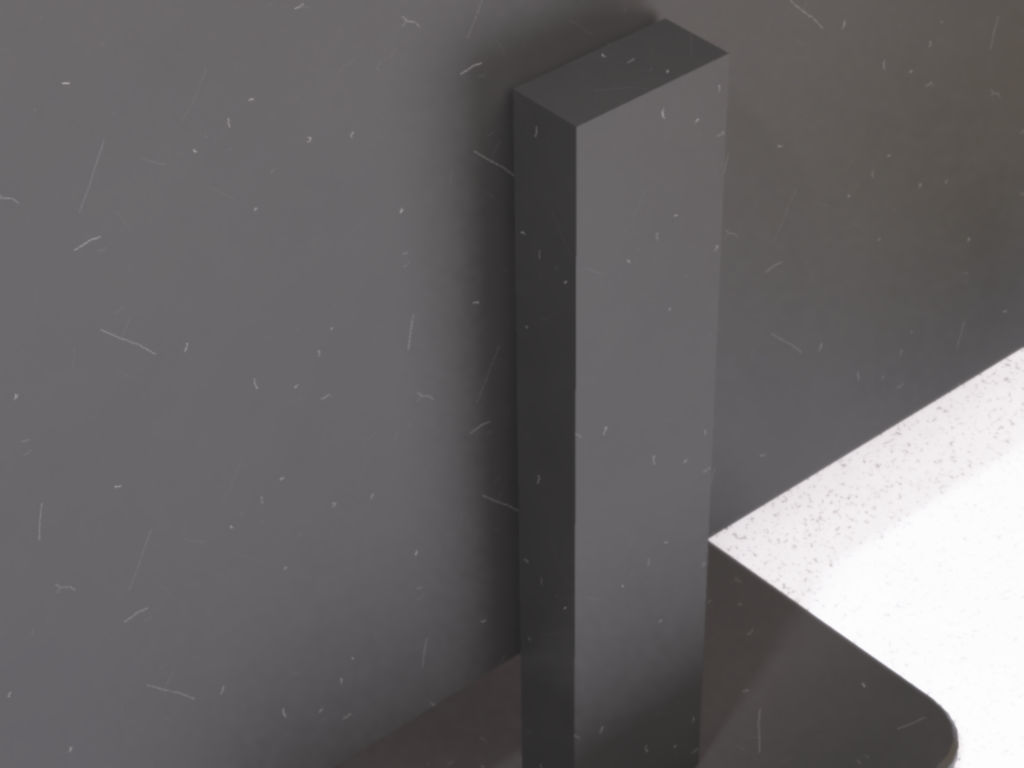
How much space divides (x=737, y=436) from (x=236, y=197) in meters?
0.25

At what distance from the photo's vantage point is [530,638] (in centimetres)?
83.2

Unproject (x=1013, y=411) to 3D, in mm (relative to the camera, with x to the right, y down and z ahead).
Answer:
(195, 11, 1057)

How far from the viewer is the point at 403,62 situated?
68.7 cm

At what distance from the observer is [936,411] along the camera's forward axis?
105.8 centimetres

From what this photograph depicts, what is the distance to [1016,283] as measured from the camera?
3.087 feet

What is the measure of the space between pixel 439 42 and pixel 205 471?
0.415 ft

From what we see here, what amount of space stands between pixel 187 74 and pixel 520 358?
16.5cm

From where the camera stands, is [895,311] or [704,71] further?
[895,311]

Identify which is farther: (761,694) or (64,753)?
(761,694)

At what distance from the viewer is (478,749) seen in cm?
90.2

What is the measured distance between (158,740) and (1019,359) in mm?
463

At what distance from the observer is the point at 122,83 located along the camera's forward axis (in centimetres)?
62.8

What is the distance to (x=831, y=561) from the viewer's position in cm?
98.9

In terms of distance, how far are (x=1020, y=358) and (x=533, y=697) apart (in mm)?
326

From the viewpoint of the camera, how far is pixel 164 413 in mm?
688

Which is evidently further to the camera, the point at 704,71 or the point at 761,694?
the point at 761,694

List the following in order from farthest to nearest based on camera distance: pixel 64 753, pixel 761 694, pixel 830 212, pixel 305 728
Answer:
pixel 761 694
pixel 830 212
pixel 305 728
pixel 64 753

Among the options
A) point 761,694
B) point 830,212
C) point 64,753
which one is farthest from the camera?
point 761,694

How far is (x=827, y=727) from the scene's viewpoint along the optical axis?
2.979ft

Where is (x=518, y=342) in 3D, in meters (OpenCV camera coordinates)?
(0.002, -0.012, 0.767)

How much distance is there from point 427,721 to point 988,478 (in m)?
0.25

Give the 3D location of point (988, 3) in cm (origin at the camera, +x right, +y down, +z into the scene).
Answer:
(14.9, -11.9, 85.0)
